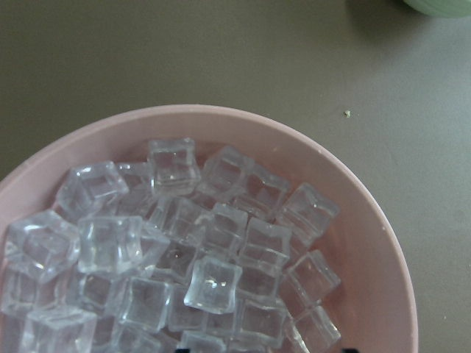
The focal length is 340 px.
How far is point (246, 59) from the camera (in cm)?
26.0
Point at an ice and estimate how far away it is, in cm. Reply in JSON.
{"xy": [211, 290], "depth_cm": 17.5}
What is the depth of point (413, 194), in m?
0.28
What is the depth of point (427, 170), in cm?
28.9
